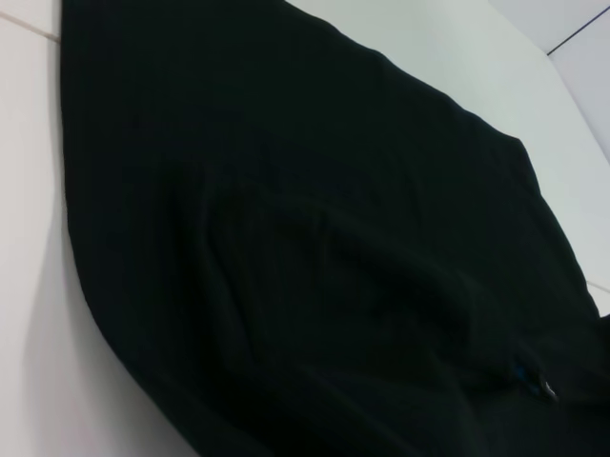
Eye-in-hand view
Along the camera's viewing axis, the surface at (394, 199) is 41.7 centimetres out.
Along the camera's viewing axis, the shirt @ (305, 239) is 31.5 centimetres out.
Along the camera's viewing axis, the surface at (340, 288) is 31.0 centimetres out.
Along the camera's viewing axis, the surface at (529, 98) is 83.3 centimetres out.
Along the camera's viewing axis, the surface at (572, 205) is 70.7 centimetres out.
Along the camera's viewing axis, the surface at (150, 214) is 25.9 centimetres out.
